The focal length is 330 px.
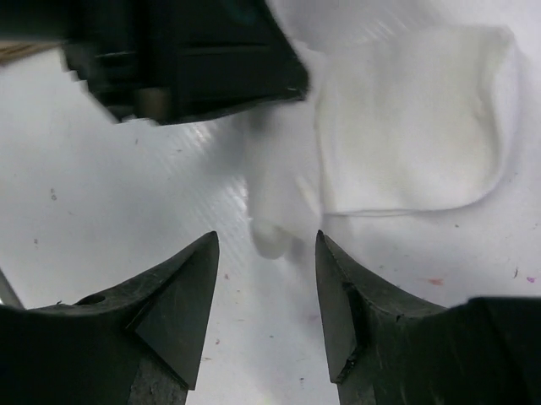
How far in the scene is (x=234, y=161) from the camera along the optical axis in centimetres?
20.1

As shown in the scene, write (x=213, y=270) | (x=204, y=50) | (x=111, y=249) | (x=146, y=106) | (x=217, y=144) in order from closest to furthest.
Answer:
1. (x=146, y=106)
2. (x=204, y=50)
3. (x=213, y=270)
4. (x=217, y=144)
5. (x=111, y=249)

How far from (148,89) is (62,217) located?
7.85 inches

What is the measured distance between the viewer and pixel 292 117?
17.6 centimetres

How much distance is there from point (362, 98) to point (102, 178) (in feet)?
0.596

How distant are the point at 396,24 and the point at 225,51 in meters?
0.099

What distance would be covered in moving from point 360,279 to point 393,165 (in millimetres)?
98

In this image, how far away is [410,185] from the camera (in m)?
0.171

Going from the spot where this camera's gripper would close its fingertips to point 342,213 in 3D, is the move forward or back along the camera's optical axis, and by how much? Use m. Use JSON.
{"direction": "forward", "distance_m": 0.033}

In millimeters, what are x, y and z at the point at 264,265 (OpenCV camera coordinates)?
(-8, 38, 197)

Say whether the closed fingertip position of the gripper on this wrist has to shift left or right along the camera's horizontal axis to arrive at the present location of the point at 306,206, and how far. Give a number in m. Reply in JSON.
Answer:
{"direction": "right", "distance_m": 0.021}

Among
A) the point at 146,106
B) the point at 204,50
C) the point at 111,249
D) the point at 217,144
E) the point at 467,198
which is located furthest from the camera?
the point at 111,249

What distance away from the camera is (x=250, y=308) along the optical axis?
0.658 feet

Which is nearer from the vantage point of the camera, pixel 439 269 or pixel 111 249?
pixel 439 269

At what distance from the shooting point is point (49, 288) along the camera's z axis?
0.829 feet

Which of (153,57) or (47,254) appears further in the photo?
(47,254)

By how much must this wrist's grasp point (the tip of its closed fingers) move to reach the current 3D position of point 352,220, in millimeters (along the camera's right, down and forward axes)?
(46, -8, 31)

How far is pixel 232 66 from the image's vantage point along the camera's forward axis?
0.130 m

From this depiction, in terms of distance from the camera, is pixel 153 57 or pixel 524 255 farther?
pixel 524 255

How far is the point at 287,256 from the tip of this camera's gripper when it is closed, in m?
0.047

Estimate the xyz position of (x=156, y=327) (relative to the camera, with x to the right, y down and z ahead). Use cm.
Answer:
(-2.8, 2.9, 7.5)

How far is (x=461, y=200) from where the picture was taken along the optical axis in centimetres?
16.4

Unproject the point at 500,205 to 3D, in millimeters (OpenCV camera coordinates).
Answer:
(107, 2, 158)

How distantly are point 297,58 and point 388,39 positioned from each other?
54 mm

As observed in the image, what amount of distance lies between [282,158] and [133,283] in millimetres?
108

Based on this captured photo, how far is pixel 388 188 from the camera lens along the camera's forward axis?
17.4cm

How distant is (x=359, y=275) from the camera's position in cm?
9.5
